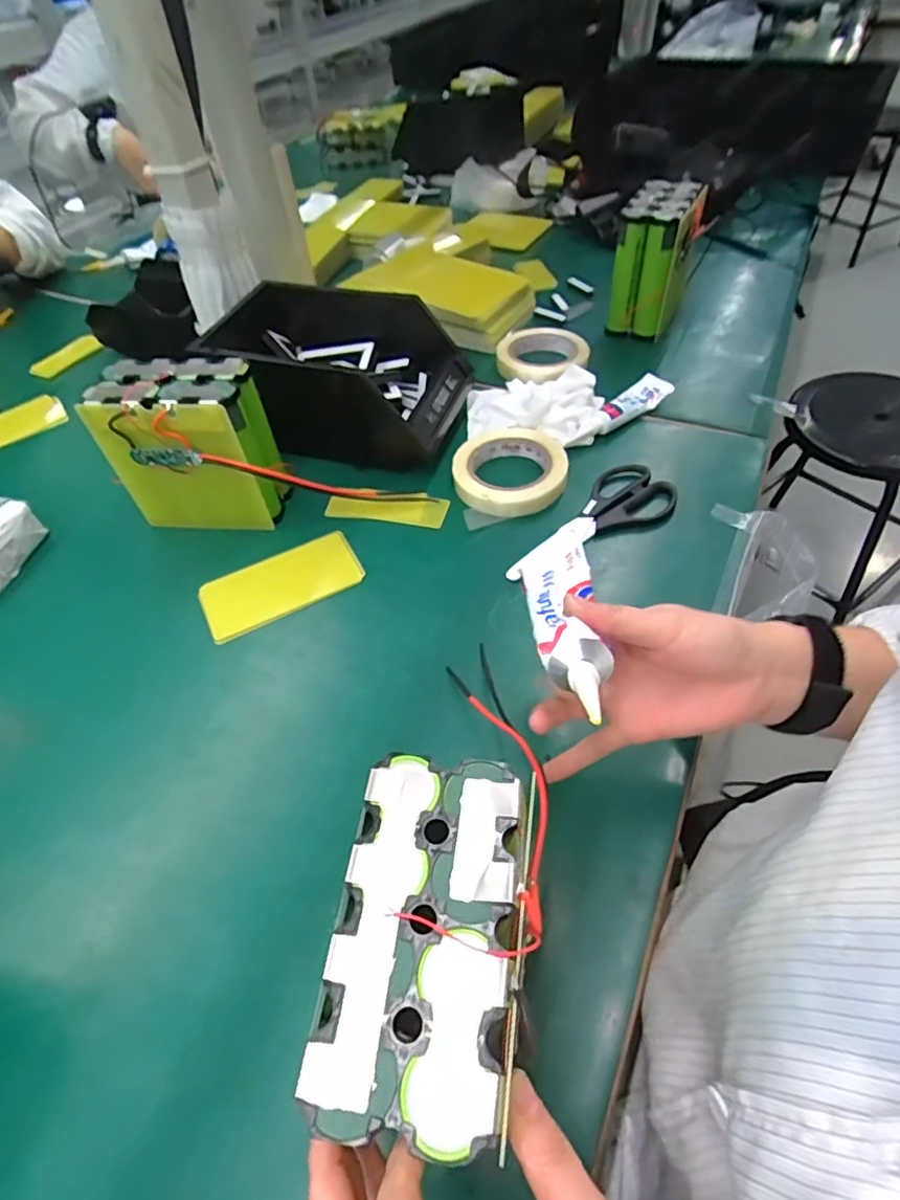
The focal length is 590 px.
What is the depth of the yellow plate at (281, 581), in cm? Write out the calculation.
Opposite edges: (204, 618), (355, 553)
Real size ≈ 14.8 cm
Size in the image = √((355 - 204)² + (618 - 553)²) = 164 px
Distance from the camera = focal length × real size / size in the image = 590 × 14.8 / 164 = 53.2 cm
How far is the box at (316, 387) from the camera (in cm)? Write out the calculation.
Opposite edges: (195, 349), (472, 378)
Real size ≈ 30.5 cm
Size in the image = √((472 - 195)² + (378 - 349)²) = 279 px
Distance from the camera = focal length × real size / size in the image = 590 × 30.5 / 279 = 64.5 cm
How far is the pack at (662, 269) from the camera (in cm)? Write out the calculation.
Opposite edges: (668, 181), (645, 340)
Real size ≈ 20.4 cm
Size in the image = √((668 - 645)² + (340 - 181)²) = 161 px
Distance from the camera = focal length × real size / size in the image = 590 × 20.4 / 161 = 74.8 cm
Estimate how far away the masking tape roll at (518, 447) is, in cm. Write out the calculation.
Opposite edges: (451, 472), (568, 472)
Real size ≈ 11.9 cm
Size in the image = 568 - 451 = 117 px
Distance from the camera = focal length × real size / size in the image = 590 × 11.9 / 117 = 60.0 cm
